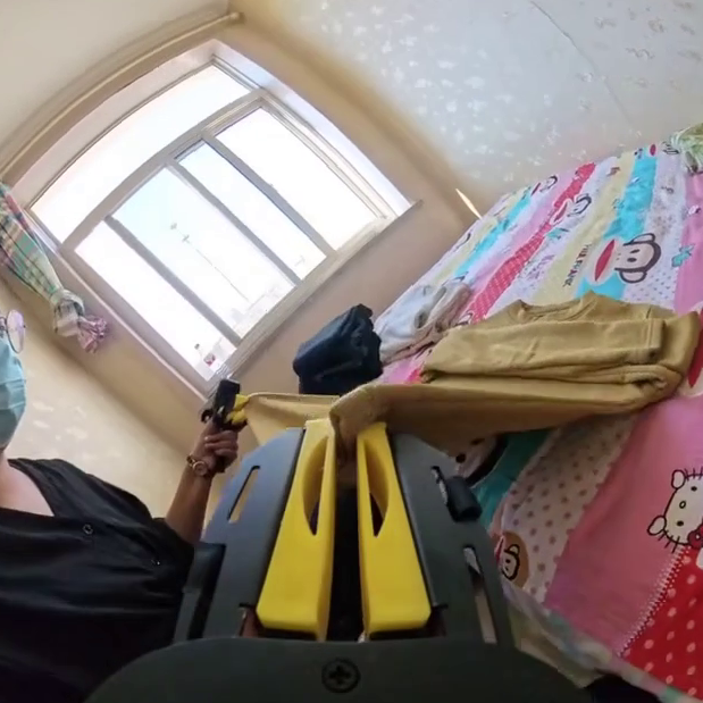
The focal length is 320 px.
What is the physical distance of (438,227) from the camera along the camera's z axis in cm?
196.2

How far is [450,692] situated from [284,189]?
2201mm

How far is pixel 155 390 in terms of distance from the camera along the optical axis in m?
1.469

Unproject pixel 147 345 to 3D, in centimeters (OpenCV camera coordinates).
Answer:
(-107.9, -8.0, 150.2)

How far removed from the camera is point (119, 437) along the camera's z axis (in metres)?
1.116

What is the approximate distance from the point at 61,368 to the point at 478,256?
73.19 inches

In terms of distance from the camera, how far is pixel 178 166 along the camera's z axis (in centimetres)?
169.0

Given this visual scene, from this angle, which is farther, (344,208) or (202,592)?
(344,208)

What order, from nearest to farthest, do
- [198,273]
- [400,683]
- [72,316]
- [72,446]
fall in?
[400,683] < [72,446] < [72,316] < [198,273]

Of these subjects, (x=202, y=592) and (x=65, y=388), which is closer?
(x=202, y=592)

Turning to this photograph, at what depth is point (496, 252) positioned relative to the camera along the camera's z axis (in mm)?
1046

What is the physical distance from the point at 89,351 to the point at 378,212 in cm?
187.8

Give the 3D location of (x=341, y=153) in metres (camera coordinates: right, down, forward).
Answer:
(-0.055, -1.315, 1.946)

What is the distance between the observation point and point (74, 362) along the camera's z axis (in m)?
1.260

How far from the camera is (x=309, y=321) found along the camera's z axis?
5.732ft

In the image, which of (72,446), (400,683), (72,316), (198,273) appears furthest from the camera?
(198,273)

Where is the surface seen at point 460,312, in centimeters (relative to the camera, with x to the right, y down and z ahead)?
(30.7, -11.8, 88.7)

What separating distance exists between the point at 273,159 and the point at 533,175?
1.510 meters

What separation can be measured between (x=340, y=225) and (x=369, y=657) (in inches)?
84.68

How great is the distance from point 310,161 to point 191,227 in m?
0.867

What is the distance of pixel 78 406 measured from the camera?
103.2 cm

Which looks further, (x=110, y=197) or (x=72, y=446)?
(x=110, y=197)

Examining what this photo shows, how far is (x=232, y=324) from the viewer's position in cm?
176.2
